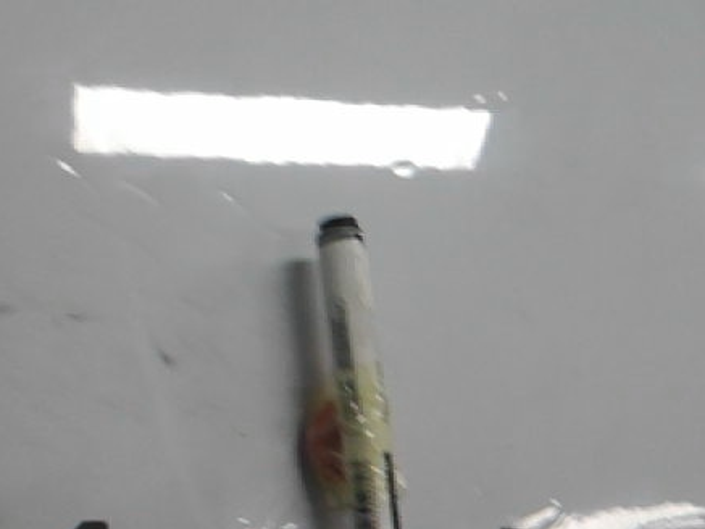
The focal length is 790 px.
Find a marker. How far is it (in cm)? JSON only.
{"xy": [362, 404], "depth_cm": 25.0}
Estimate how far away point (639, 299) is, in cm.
32.0
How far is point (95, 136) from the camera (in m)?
0.259
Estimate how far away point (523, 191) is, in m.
0.309
